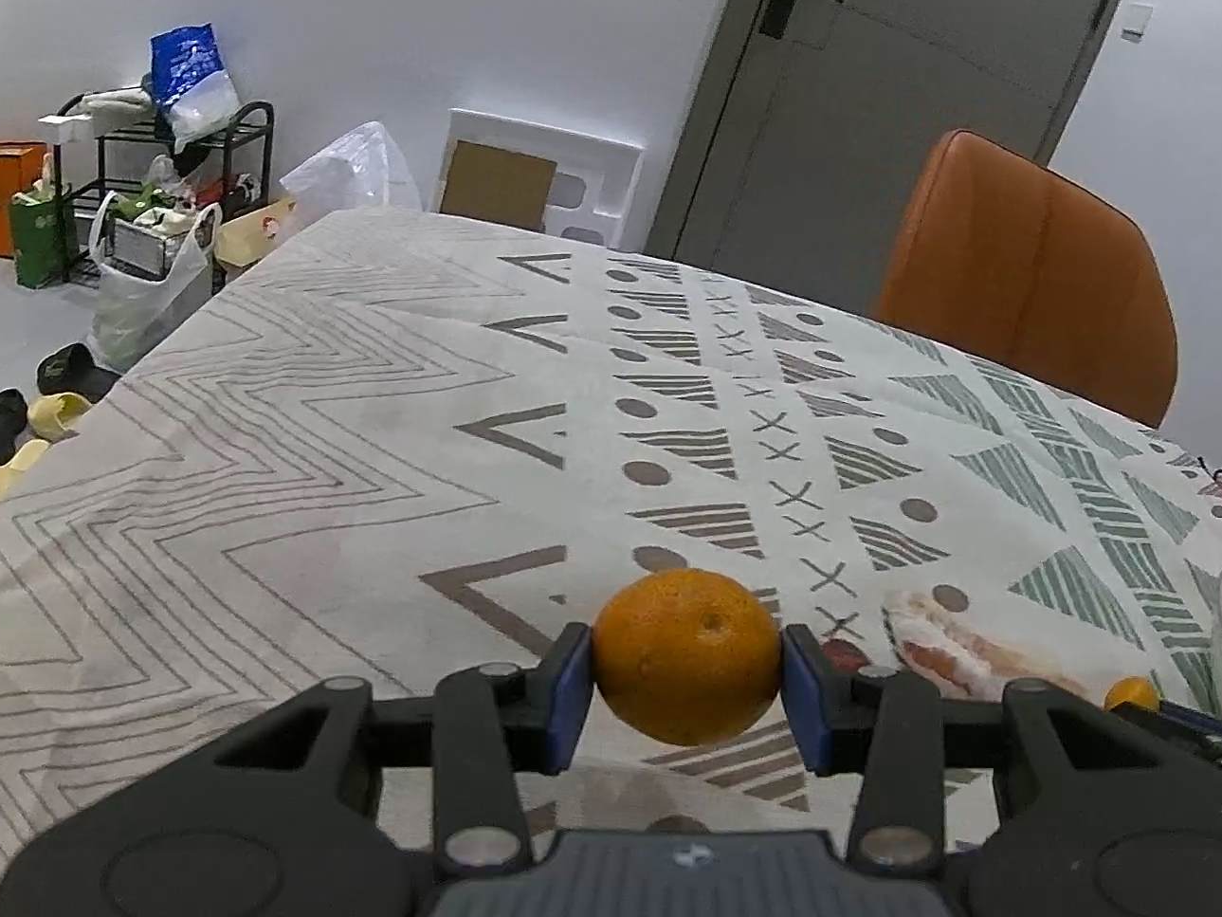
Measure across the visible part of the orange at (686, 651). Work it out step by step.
Physical size ≈ 3.5 cm
Endpoints: (686, 567), (686, 746)
Size in the image = 746 − 567 = 179 px
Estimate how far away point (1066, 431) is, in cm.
43.6
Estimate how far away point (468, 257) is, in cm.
36.1
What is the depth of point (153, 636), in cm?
14.1
